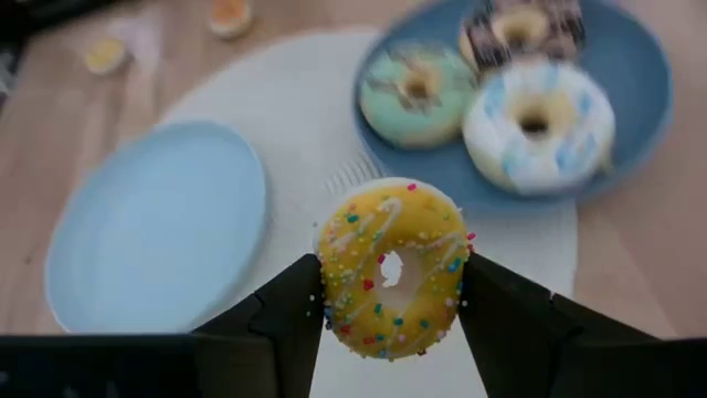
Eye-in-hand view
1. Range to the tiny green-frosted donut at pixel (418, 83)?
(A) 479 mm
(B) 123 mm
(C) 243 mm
C
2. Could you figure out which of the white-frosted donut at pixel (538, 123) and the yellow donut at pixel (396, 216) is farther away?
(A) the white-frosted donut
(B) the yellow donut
A
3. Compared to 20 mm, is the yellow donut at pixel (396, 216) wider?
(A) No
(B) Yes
B
